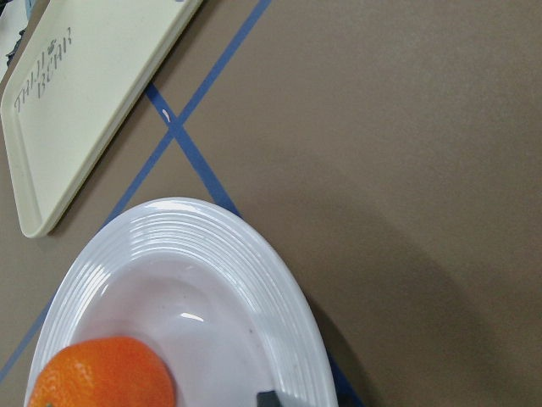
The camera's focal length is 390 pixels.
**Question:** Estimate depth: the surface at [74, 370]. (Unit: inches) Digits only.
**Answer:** 7.0

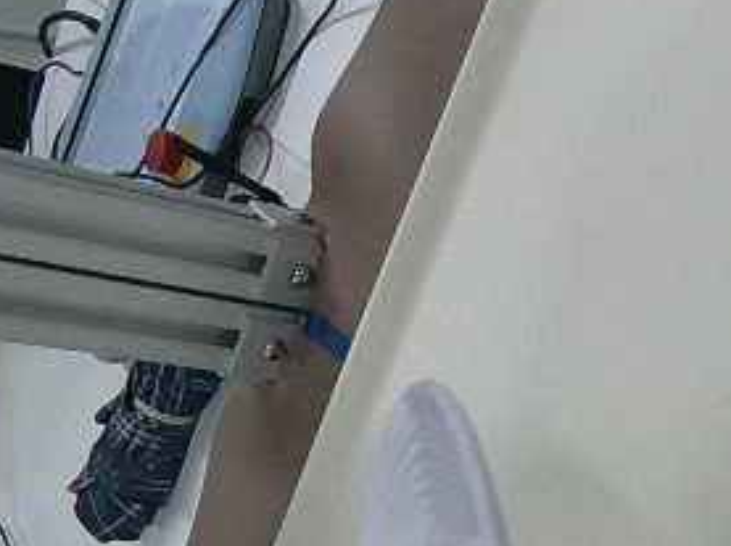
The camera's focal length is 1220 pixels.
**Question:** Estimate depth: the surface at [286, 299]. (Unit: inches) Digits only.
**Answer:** 18.8

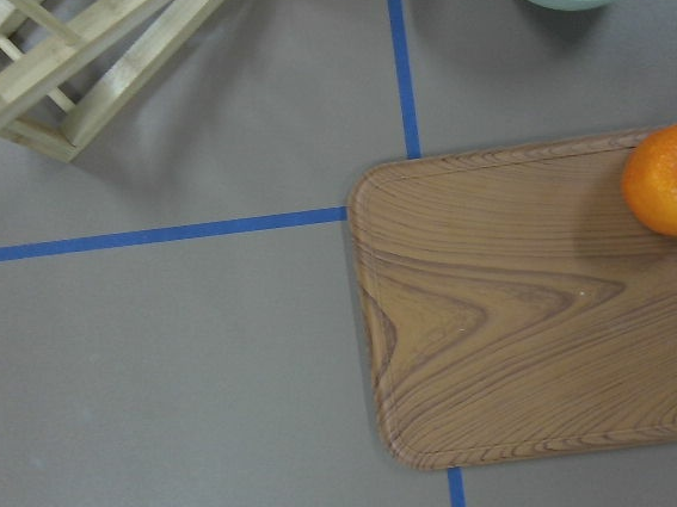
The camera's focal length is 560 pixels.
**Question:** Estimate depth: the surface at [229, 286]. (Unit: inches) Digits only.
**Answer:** 15.7

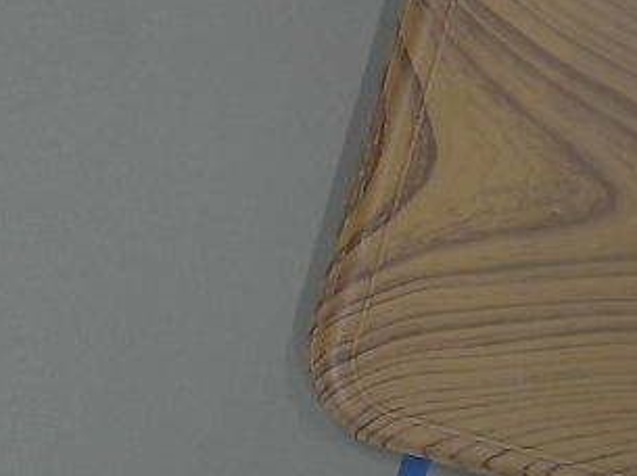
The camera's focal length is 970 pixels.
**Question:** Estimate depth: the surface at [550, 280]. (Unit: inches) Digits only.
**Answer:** 13.2

